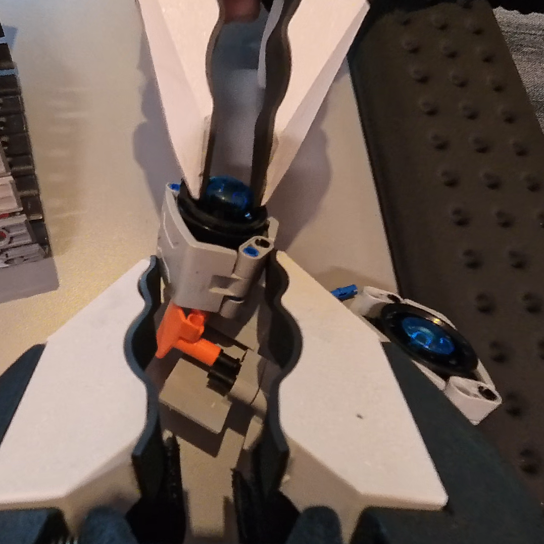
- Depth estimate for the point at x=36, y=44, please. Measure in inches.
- 8.2 in.
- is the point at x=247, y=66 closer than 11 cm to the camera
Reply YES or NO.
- NO.
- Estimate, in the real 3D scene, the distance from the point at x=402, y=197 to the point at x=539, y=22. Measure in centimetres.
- 201.9 cm.
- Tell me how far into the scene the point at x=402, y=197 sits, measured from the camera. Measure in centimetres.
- 21.6 cm.
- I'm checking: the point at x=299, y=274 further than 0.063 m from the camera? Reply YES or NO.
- YES.
